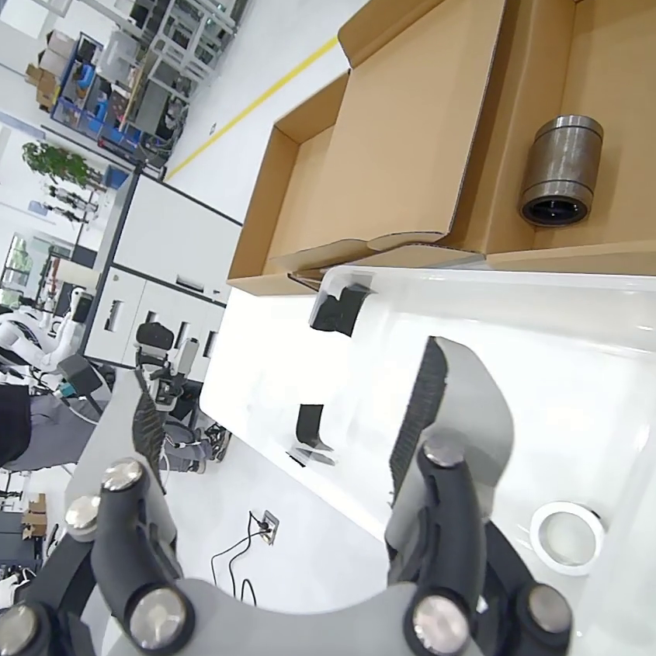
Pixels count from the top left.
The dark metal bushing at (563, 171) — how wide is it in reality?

5.4 centimeters

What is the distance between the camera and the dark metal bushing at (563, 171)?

27.7 centimeters

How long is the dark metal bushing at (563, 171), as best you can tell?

8.8 centimeters

